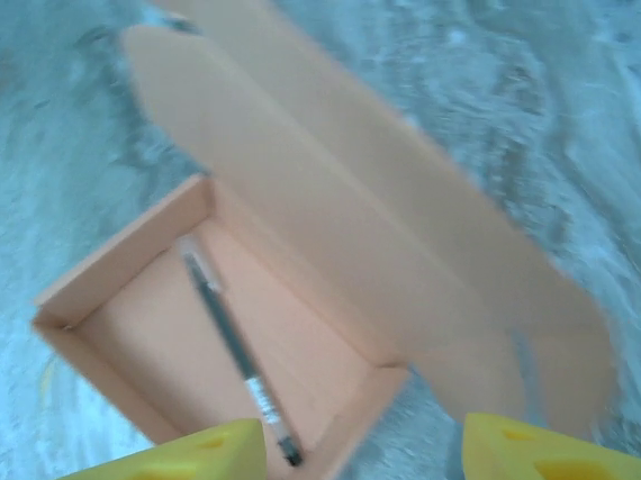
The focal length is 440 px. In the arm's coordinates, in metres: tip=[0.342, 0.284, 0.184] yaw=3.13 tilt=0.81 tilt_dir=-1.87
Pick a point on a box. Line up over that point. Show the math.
Box: at (363, 259)
Spot straight below the gripper: (280, 425)
Error right in the image ≈ 0.019 m
Error up in the image ≈ 0.064 m
Image right, in the arm's axes = (cos(yaw), sin(yaw)) = (cos(3.13), sin(3.13)) = (-1.000, 0.012)
Image up, in the arm's axes = (-sin(yaw), cos(yaw)) = (-0.012, -1.000)
Move = error right × image right + error up × image up = 0.019 × (-1.000, 0.012) + 0.064 × (-0.012, -1.000) = (-0.020, -0.064) m
New position = tip + move = (0.342, 0.284) + (-0.020, -0.064) = (0.322, 0.220) m
Distance to move = √((-0.020)² + (-0.064)²) = 0.067 m
Lined up before the move (within 0.02 m)? 0.067 ≥ 0.02, so no
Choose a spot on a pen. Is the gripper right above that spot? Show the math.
Pen: at (206, 281)
Spot straight below the gripper: (280, 425)
Error right in the image ≈ -0.047 m
Error up in the image ≈ 0.081 m
Image right, in the arm's axes = (cos(yaw), sin(yaw)) = (cos(3.13), sin(3.13)) = (-1.000, 0.012)
Image up, in the arm's axes = (-sin(yaw), cos(yaw)) = (-0.012, -1.000)
Move = error right × image right + error up × image up = -0.047 × (-1.000, 0.012) + 0.081 × (-0.012, -1.000) = (0.046, -0.082) m
New position = tip + move = (0.342, 0.284) + (0.046, -0.082) = (0.388, 0.202) m
Distance to move = √(0.046² + (-0.082)²) = 0.094 m
Lined up (within 0.02 m)? 0.094 ≥ 0.02, so no
